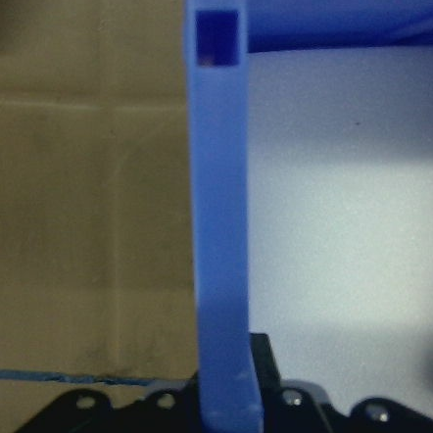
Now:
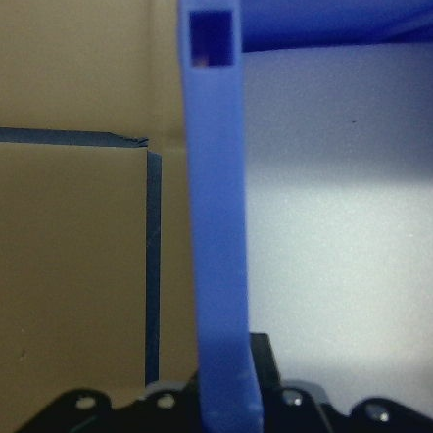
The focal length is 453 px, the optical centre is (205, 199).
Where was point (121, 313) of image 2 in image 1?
out of view
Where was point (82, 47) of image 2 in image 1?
out of view
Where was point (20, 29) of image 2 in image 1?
out of view
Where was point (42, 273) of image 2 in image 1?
out of view
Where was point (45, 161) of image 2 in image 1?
out of view
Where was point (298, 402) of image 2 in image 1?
on the gripper
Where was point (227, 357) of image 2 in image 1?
moved
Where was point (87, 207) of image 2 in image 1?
out of view
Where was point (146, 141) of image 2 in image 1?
out of view
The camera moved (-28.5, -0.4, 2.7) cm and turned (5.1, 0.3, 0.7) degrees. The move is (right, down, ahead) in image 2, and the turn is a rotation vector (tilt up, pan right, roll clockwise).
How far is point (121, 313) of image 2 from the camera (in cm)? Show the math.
Same point in image 1: out of view, so can't triangulate
Estimated depth ≈ 33.3 cm
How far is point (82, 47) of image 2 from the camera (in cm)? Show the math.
Same point in image 1: out of view, so can't triangulate
Estimated depth ≈ 30.1 cm
